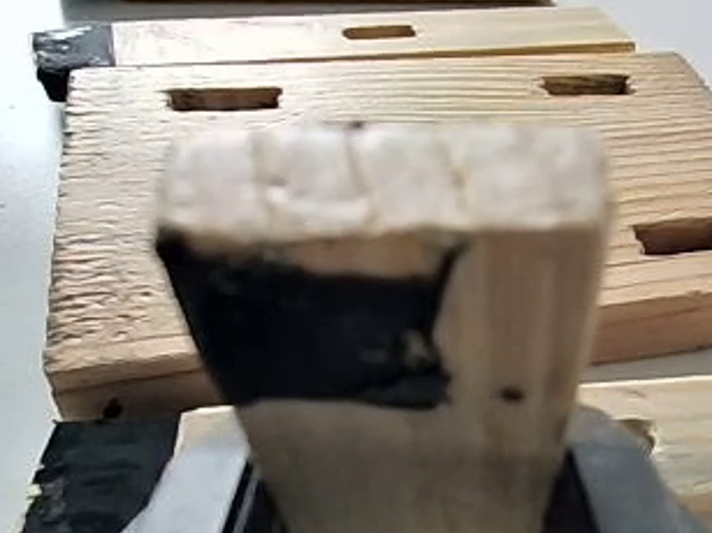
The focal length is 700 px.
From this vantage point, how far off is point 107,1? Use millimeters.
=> 328mm
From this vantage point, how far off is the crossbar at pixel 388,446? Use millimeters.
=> 63mm
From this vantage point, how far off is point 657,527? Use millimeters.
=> 60mm
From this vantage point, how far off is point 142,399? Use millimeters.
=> 162mm
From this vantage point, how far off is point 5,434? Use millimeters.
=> 174mm
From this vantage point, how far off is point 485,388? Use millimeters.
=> 59mm
